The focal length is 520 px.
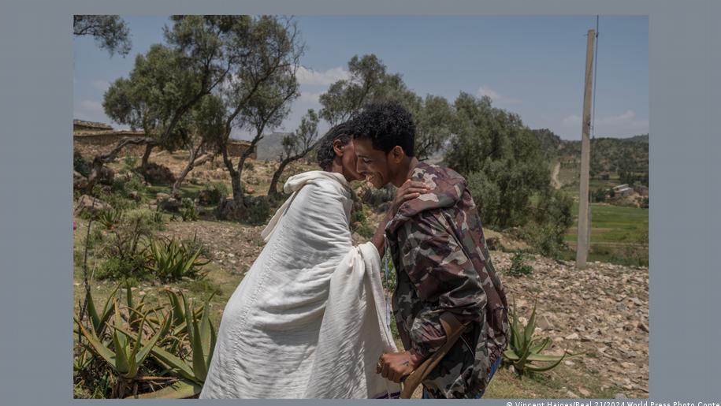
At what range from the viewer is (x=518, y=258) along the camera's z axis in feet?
29.9

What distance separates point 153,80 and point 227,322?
15704 mm

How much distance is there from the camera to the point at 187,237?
1028 centimetres

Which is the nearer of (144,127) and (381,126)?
(381,126)

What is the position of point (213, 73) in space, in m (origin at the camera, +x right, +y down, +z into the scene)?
(-4.57, -4.01, 16.07)

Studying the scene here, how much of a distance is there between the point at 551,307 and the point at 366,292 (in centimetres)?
600

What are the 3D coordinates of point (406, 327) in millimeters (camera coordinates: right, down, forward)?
(172, 469, 1945)

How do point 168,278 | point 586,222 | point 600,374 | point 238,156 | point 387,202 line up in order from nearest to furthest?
point 600,374 < point 168,278 < point 586,222 < point 387,202 < point 238,156

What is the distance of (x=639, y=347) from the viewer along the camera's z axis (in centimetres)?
610

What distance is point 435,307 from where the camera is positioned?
1.80 m

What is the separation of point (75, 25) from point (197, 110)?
14.0 feet

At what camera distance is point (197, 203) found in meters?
17.0

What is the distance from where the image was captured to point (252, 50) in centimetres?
1632

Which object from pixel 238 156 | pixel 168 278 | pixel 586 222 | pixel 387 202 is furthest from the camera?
pixel 238 156

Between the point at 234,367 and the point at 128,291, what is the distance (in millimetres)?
2255

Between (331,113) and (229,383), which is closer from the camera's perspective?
(229,383)

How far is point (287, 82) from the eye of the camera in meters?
17.3

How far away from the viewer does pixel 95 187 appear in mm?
14446

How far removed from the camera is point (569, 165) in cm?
2891

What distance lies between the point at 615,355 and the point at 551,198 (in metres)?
17.3

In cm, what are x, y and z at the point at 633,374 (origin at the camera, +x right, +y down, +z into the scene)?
(282, 177, 533)

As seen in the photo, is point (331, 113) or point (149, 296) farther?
point (331, 113)

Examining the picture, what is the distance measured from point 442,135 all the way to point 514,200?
429cm
